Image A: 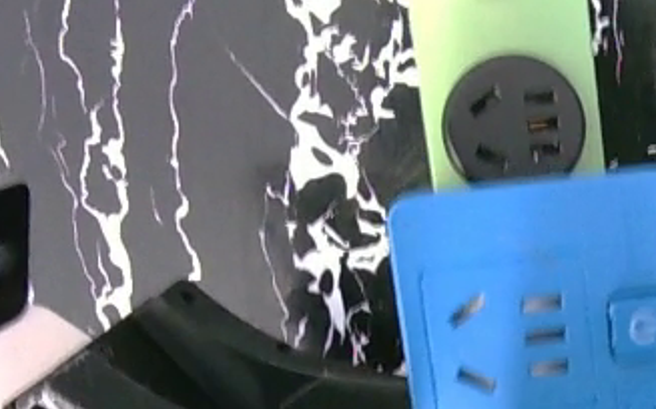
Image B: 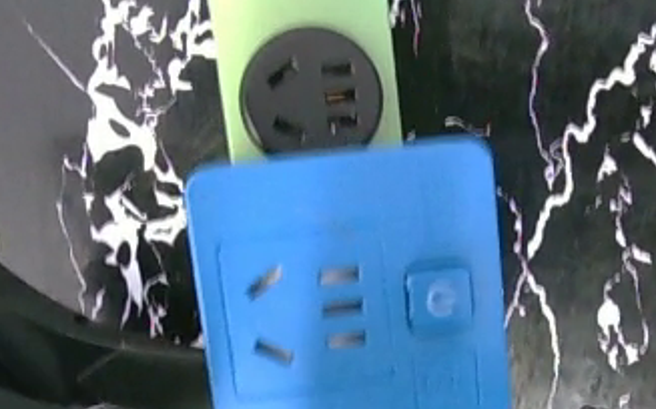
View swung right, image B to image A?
no
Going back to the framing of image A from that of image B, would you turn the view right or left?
left
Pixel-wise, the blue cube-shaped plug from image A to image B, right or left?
left
